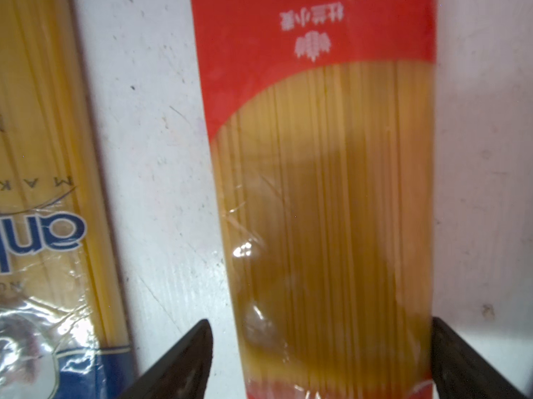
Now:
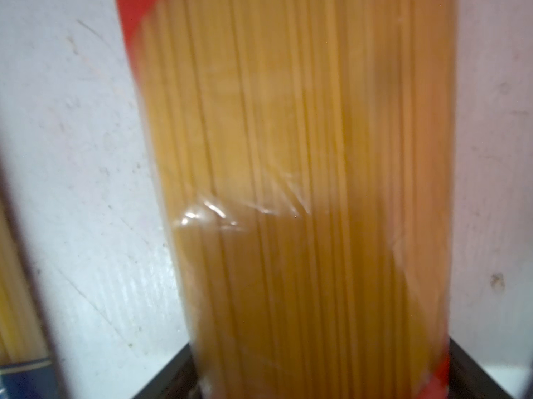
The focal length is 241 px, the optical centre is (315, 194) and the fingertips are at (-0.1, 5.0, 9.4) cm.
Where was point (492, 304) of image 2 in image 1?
[484, 330]
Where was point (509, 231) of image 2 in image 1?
[496, 268]
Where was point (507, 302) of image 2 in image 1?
[498, 329]
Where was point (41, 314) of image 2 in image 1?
[126, 312]
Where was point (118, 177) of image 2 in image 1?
[188, 213]
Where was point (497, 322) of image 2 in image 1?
[489, 346]
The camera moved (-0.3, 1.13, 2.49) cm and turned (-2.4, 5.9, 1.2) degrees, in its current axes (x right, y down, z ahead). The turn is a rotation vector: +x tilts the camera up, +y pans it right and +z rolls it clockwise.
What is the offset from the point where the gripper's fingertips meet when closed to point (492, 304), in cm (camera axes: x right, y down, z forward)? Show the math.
Same point in image 1: (484, 330)
Lens distortion: small
With the camera's turn undone = (484, 330) rotated by (2.4, -5.9, -1.2) degrees = (449, 306)
Parallax in x = 449 - 492 = -43 px
Pixels from centre = 449 - 315 = 134 px
Depth = (focal length × move right - pixels from centre × move ahead) / parallax = (241 × (-0.3) - 134 × 2.49) / (-43) = (-72.3 - 333.66) / (-43) = -405.96 / (-43) = 9.4 cm
Right of the camera ≈ 7.0 cm
Down from the camera ≈ 4.1 cm
From the fingertips = (right, down, depth) - fingertips = (7.0, 4.1, 9.4) - (-0.1, 5.0, 9.4) = (7.1, -0.9, 0.0) cm
Would the fingertips close on that exact spot? no
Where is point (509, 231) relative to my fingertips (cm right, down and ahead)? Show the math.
Same point in image 1: (496, 268)
Lens distortion: small
With the camera's turn undone = (496, 268) rotated by (2.4, -5.9, -1.2) degrees = (459, 249)
Parallax in x = 459 - 509 = -50 px
Pixels from centre = 459 - 315 = 144 px
Depth = (focal length × move right - pixels from centre × move ahead) / parallax = (241 × (-0.3) - 144 × 2.49) / (-50) = (-72.3 - 358.56) / (-50) = -430.86 / (-50) = 8.6 cm
Right of the camera = (x - centre x) × depth / focal length = (509 - 315) × 8.6 / 241 = 6.9 cm
Down from the camera = (y - centre y) × depth / focal length = (231 - 194) × 8.6 / 241 = 1.3 cm
From the fingertips = (right, down, depth) - fingertips = (6.9, 1.3, 8.6) - (-0.1, 5.0, 9.4) = (7.0, -3.7, -0.8) cm
Would the fingertips close on that exact spot? no
